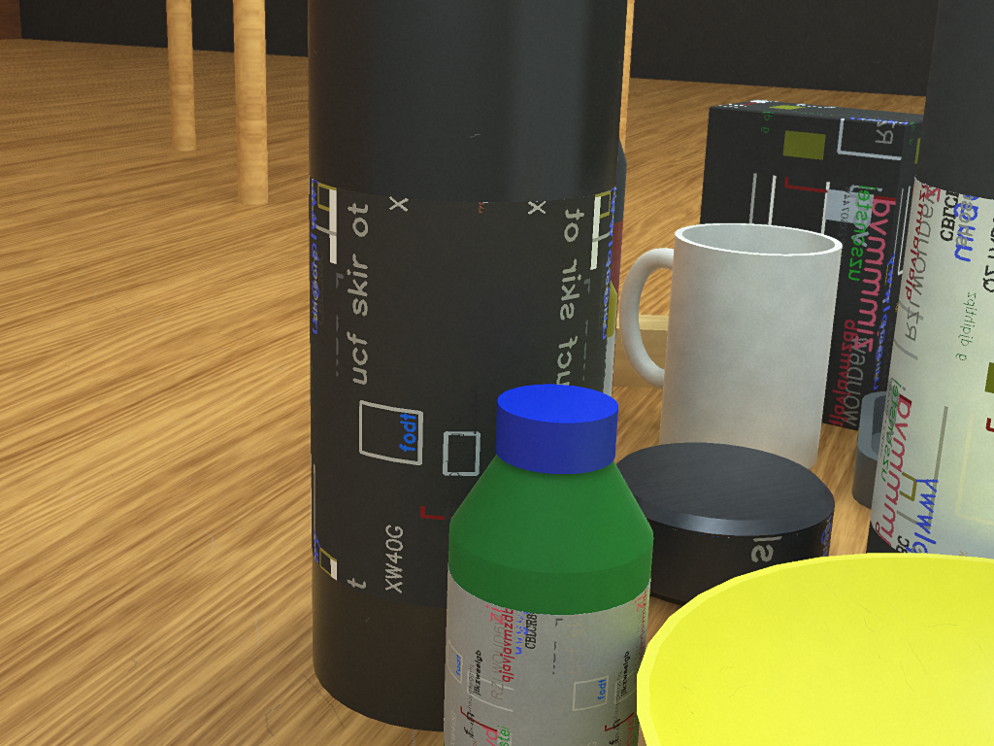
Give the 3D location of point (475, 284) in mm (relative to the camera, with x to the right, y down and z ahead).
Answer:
(-6, -23, 332)

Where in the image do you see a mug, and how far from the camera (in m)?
[741,335], 0.554 m

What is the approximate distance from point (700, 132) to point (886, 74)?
3.474ft

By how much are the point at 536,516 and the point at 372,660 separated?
9.4 centimetres

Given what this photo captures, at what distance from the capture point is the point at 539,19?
31.6 cm

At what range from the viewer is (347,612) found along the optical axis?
14.64 inches

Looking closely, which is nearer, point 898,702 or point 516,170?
point 516,170

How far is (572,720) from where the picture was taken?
0.313 meters

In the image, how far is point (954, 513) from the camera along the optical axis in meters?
0.386

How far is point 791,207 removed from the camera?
0.632 metres

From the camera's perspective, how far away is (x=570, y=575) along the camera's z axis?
0.301 meters

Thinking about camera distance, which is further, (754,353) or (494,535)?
(754,353)

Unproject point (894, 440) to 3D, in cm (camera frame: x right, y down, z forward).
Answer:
(12.7, 2.1, 40.6)

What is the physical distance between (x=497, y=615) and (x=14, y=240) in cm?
80.9

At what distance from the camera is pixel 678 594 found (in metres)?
0.447

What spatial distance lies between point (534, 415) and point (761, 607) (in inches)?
3.93

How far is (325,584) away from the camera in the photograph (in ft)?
1.245

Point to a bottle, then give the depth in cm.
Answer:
[547, 582], 30.2 cm
